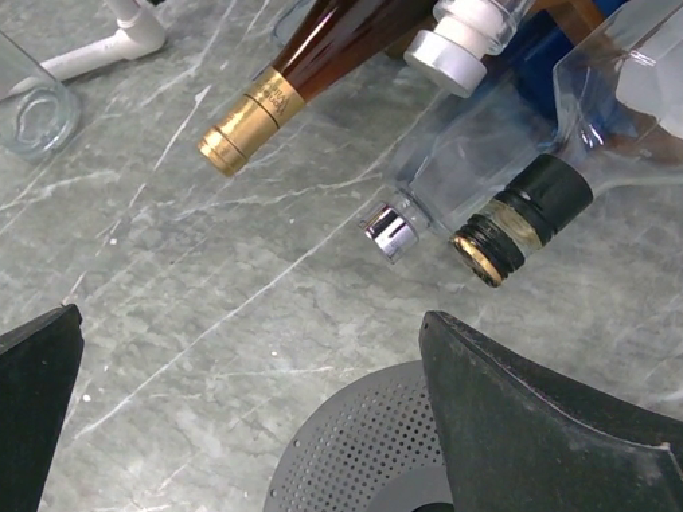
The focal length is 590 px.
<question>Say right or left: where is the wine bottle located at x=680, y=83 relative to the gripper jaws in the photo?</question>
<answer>right</answer>
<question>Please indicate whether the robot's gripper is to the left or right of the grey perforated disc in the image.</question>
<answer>left</answer>
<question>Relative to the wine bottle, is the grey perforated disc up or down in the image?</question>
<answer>down</answer>
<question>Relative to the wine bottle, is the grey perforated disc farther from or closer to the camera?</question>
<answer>farther</answer>
